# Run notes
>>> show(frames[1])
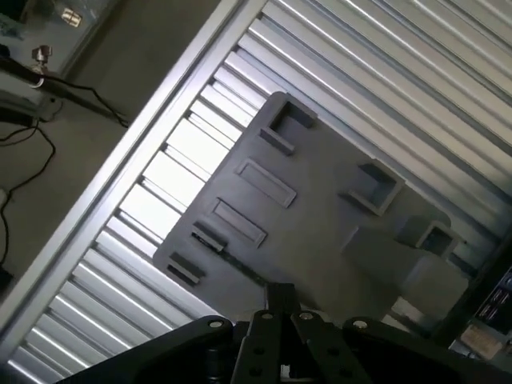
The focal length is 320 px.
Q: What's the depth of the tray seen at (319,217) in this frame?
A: 30.1 centimeters
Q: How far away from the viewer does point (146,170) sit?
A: 30.9 centimeters
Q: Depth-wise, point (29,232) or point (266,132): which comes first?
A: point (266,132)
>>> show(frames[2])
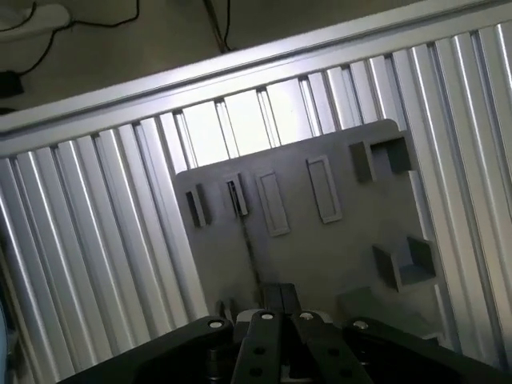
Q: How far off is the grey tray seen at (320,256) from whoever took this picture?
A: 28.6 centimeters
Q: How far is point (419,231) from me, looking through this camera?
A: 28.6 centimeters
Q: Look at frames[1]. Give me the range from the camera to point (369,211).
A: 27.5 centimeters
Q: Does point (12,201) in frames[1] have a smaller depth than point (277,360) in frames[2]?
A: no
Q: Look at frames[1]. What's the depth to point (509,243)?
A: 29.5 centimeters
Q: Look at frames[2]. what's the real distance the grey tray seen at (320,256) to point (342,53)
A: 18.6 centimeters
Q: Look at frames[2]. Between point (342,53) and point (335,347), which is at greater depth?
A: point (342,53)
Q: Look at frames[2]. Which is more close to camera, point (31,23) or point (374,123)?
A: point (374,123)
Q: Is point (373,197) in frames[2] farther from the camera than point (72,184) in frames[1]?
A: no
